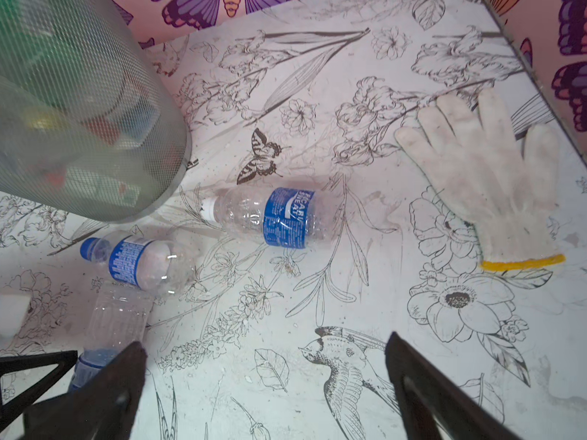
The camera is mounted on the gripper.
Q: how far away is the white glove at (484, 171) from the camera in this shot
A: 318 mm
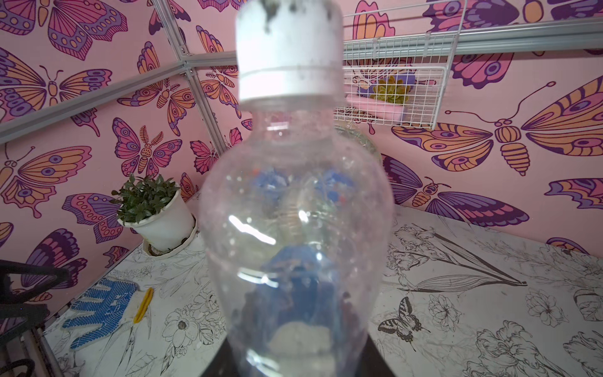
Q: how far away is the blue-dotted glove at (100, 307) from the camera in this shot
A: 537 mm
